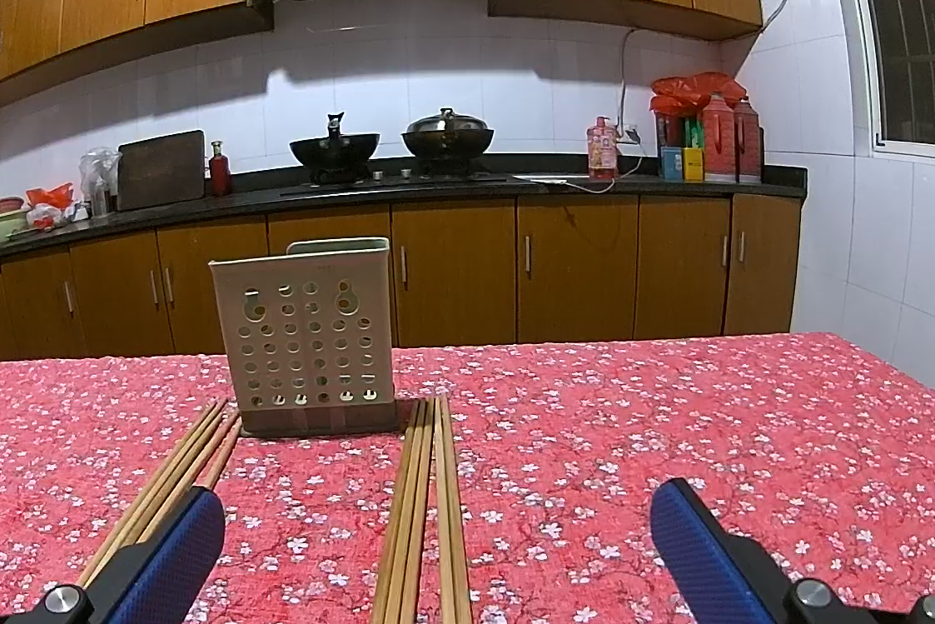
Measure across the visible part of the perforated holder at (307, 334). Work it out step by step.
Physical size: about 12.9 cm
Opposite edges: (224, 343), (391, 333)
Size in pixels = sqrt((391 - 224)^2 + (343 - 333)^2) = 167 px
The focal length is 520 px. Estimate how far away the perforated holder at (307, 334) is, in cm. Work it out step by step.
Distance = focal length * physical size / size in pixels = 520 * 12.9 / 167 = 40.2 cm
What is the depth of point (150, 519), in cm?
28.0
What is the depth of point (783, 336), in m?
0.579
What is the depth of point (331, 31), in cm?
179.8
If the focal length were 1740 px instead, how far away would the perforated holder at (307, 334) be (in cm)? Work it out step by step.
Distance = focal length * physical size / size in pixels = 1740 * 12.9 / 167 = 134.4 cm
